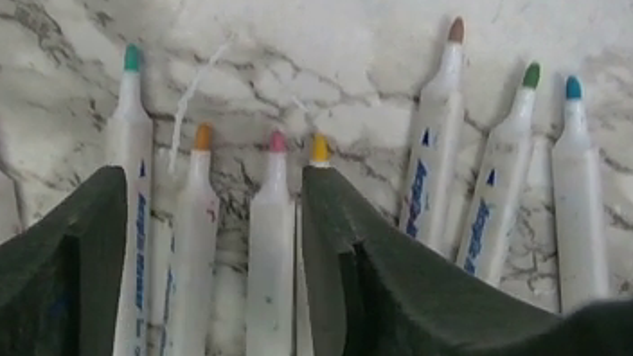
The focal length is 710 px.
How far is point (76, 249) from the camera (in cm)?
10.7
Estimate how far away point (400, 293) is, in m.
0.081
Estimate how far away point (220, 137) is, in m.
0.201
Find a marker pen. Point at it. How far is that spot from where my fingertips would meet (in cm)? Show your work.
Where the fingertips would meet: pixel (215, 180), depth ≈ 14.9 cm
Marker pen: pixel (506, 160), depth ≈ 19.3 cm
Forward = object depth - fingertip depth = 19.3 - 14.9 = 4.4 cm
Right of the fingertips ≈ 7.7 cm
Down from the fingertips ≈ 0.0 cm
Straight-line distance = √(forward² + right² + down²) = √(4.4² + 7.7² + 0.0²) = 8.9 cm
